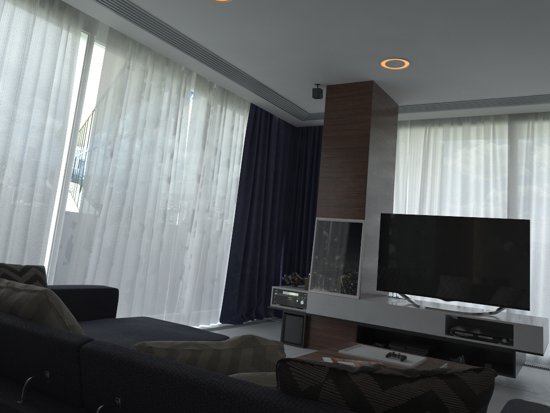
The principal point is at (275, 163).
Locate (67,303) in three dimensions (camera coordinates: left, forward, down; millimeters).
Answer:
(1306, 2984, 876)

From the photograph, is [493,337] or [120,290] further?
[120,290]

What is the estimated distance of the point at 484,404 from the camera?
0.88m

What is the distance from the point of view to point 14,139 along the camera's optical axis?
3406mm

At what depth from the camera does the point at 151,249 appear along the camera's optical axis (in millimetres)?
4357

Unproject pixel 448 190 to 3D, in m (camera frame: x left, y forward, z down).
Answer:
(-2.01, 5.49, 0.30)

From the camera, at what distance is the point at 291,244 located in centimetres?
631

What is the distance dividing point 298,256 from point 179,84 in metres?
2.80

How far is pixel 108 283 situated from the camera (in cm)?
393

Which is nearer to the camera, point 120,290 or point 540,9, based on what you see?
point 540,9

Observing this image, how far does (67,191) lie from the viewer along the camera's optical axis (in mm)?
3808

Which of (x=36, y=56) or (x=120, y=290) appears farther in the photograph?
(x=120, y=290)

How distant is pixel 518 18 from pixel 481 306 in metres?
3.18

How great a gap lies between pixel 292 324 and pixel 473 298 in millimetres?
1622

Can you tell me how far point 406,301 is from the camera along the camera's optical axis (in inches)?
175

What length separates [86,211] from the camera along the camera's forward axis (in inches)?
151

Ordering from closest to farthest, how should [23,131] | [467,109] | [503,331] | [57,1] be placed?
[23,131] → [57,1] → [503,331] → [467,109]

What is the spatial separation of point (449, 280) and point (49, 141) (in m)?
3.40

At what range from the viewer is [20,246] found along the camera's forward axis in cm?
337

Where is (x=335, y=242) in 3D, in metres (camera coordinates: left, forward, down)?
(-0.56, 4.43, 0.73)

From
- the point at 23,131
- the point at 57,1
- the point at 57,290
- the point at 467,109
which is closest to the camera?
the point at 57,290

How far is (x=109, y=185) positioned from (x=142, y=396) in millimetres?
3171

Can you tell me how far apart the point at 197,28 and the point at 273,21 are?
2.16 ft
